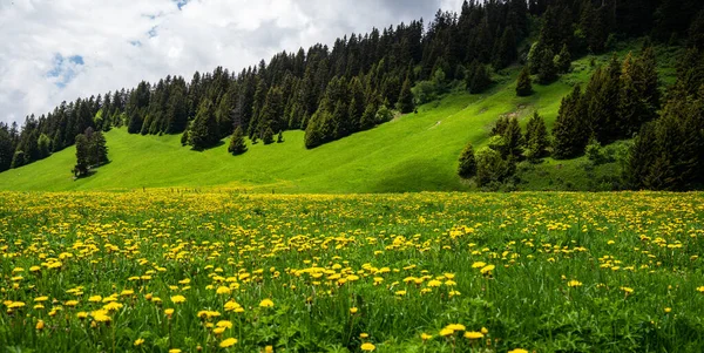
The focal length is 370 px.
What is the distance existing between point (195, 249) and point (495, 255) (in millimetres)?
5991

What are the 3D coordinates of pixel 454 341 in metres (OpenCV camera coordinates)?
(0.81, 1.30, 2.95)

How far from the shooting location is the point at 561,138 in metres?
52.8

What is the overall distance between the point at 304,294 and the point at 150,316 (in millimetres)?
1557

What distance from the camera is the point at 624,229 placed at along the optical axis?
9922 millimetres

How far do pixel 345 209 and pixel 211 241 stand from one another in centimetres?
928

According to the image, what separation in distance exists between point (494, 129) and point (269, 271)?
2514 inches

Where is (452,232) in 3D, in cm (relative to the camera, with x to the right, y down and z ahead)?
(204, 115, 762)

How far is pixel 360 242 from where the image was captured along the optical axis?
28.7 feet

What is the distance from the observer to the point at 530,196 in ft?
84.3

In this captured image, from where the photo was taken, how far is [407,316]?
3824 millimetres

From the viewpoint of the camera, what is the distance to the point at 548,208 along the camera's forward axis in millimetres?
16047

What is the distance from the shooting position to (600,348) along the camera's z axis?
3.15 meters

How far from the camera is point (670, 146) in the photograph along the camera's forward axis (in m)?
39.8

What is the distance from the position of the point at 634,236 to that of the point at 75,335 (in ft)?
34.2

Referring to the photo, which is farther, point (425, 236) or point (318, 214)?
point (318, 214)

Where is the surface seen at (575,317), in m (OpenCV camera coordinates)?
(2.02, 1.28, 3.39)

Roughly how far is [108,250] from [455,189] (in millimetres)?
50544

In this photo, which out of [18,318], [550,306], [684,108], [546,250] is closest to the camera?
[18,318]

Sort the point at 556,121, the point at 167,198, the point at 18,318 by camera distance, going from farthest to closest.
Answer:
1. the point at 556,121
2. the point at 167,198
3. the point at 18,318

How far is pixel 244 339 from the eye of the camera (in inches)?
125

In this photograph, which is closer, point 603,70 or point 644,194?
point 644,194

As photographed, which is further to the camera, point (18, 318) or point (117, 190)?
point (117, 190)
